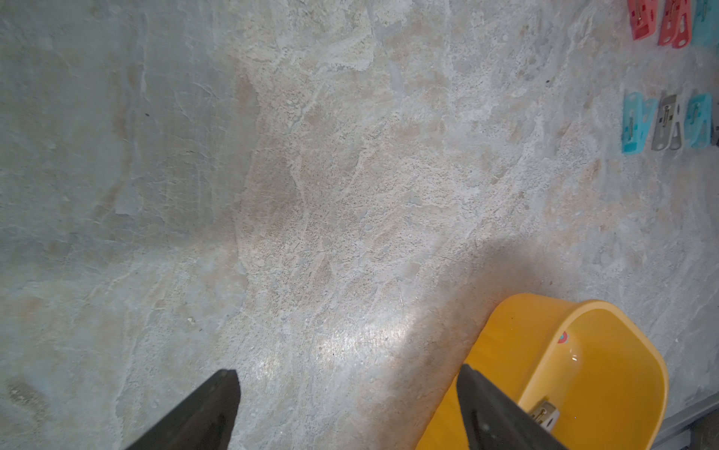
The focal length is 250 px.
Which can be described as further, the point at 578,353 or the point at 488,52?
the point at 578,353

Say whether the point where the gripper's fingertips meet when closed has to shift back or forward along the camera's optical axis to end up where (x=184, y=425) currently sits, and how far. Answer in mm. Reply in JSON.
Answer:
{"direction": "back", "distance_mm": 27}

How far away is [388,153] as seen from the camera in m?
0.198

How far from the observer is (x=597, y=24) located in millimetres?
247

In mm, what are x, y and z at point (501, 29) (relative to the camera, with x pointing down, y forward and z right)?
(-165, 218, 131)

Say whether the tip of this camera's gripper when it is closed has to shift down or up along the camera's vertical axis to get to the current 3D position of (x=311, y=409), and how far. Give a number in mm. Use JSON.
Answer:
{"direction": "down", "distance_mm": 78}

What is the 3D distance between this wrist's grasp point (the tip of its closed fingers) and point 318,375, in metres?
0.116

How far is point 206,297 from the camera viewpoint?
0.558 feet

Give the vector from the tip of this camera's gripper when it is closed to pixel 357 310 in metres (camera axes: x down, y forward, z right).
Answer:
(0.007, 0.105, 0.005)

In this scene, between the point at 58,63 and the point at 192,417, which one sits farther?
the point at 58,63

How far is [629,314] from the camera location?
298mm

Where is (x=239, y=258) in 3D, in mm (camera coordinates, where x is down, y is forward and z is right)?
(16, 174, -77)

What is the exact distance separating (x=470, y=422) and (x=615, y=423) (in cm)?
26.4

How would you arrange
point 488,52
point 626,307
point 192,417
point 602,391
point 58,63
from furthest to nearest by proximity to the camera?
point 626,307 > point 602,391 > point 488,52 > point 58,63 > point 192,417

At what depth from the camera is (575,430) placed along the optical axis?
0.250 m

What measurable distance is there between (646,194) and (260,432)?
17.92 inches

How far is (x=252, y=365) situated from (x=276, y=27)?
219 millimetres

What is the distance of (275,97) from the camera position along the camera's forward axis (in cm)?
17.2

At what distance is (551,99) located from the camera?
23.9cm

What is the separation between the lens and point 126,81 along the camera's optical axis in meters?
0.150

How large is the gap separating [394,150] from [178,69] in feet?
0.497

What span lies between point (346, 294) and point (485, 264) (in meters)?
0.134

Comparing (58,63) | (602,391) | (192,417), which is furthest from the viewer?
(602,391)

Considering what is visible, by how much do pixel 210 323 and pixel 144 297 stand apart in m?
0.042

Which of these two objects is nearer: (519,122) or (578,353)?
(519,122)

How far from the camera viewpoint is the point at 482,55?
21.5 centimetres

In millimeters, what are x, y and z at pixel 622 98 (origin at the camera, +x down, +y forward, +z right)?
(-133, 265, 286)
